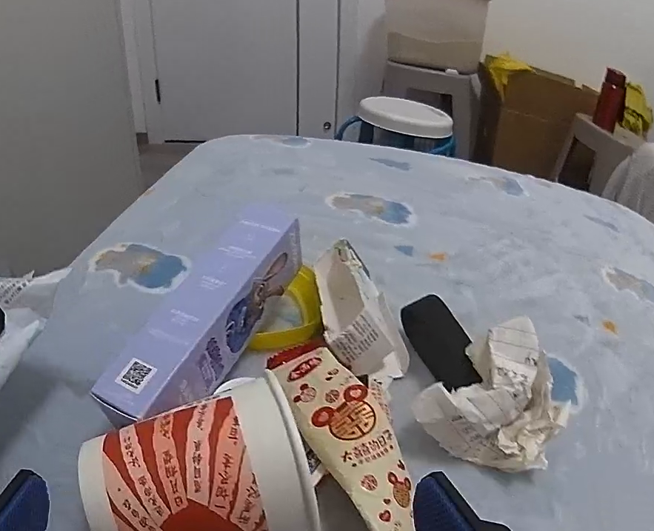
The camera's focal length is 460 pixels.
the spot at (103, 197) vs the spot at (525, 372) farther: The spot at (103, 197)
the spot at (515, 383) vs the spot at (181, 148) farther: The spot at (181, 148)
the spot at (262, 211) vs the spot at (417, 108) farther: The spot at (417, 108)
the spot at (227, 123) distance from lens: 1.92 metres
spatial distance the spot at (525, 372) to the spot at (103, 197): 0.92 metres
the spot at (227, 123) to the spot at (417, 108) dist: 0.99 metres
